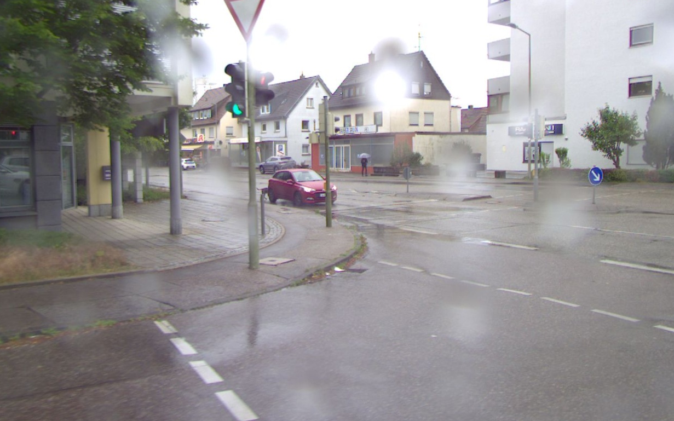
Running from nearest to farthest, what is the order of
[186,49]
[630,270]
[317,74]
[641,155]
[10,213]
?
[630,270], [186,49], [10,213], [641,155], [317,74]

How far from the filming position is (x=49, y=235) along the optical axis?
877cm

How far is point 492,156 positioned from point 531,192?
19.7 m

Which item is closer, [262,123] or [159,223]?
[159,223]

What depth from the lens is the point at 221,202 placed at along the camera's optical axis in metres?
21.3

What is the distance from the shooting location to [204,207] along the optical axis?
19.3 metres

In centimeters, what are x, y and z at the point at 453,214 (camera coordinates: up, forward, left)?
(-12, 1677, -353)

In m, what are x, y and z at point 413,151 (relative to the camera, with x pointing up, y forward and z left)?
(4.76, 45.42, -6.34)

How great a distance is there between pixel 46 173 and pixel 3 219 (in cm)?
121

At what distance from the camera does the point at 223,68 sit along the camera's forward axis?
8096 millimetres

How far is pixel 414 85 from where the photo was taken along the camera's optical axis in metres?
49.9

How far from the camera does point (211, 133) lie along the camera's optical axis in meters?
75.6

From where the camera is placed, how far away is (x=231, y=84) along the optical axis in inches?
326

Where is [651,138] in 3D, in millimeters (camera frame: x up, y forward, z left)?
(3468, 27807, -15561)

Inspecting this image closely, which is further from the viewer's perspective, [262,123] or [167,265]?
[262,123]

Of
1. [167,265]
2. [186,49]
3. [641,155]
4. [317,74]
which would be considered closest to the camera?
[167,265]

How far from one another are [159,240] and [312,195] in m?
11.3

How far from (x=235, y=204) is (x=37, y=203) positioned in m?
10.1

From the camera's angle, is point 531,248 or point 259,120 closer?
point 531,248

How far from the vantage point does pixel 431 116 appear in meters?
51.6

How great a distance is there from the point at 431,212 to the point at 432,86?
3585 centimetres

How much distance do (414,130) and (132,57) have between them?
126 ft

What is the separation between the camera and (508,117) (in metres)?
38.3
